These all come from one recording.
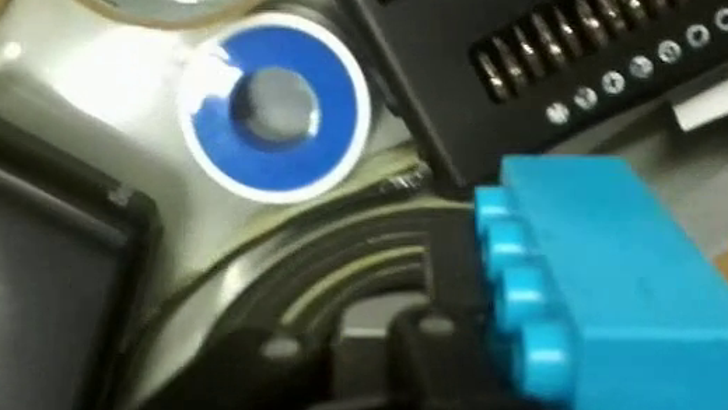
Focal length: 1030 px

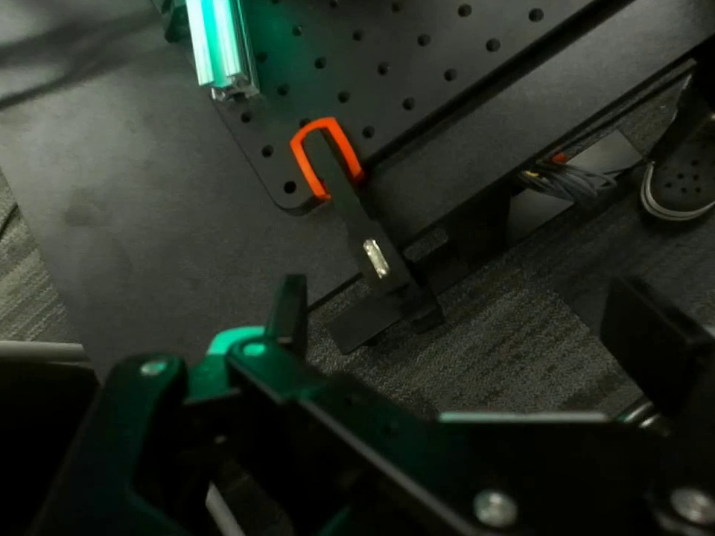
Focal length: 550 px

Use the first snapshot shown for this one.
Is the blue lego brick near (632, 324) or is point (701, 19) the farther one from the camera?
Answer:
Point (701, 19).
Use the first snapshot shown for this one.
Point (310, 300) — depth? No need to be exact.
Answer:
About 30cm.
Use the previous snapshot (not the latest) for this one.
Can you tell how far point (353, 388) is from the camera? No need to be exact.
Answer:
About 12cm.
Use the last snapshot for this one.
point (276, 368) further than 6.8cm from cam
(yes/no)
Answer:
Yes.
